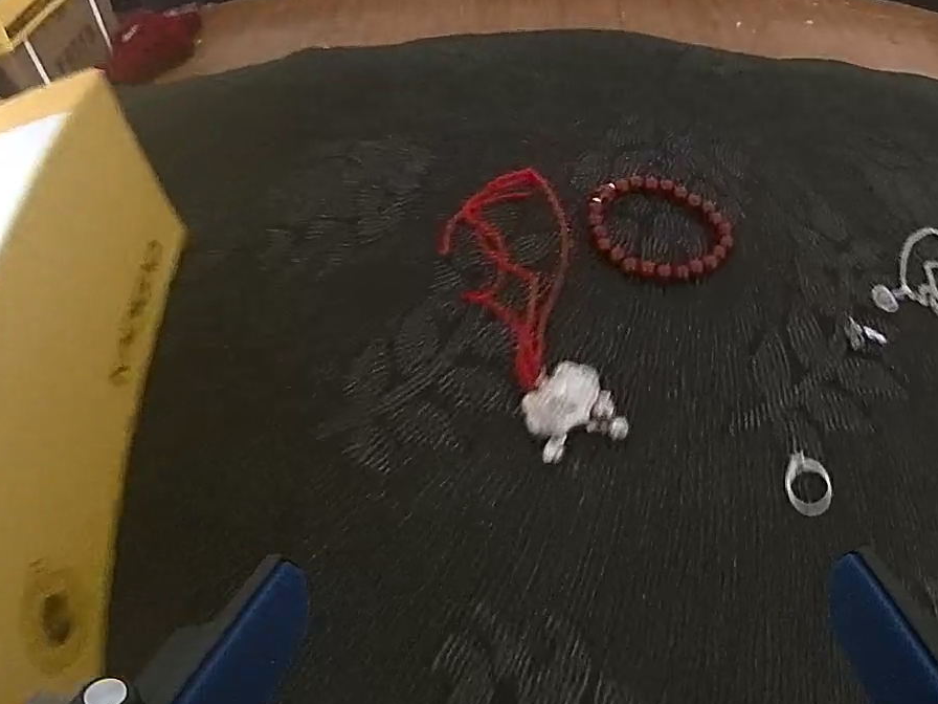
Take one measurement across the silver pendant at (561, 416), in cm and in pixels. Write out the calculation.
True size ≈ 3.5 cm
Endpoints: (530, 433), (609, 391)
Apparent size = √((609 − 530)² + (433 − 391)²) = 89 px
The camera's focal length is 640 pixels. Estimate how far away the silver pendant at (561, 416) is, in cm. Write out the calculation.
Distance = focal length × true size / apparent size = 640 × 3.5 / 89 = 25.2 cm
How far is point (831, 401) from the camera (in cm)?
25.1
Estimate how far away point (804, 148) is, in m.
0.330
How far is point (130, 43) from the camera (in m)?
1.057
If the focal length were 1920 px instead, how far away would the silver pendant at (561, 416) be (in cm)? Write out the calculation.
Distance = focal length × true size / apparent size = 1920 × 3.5 / 89 = 75.5 cm
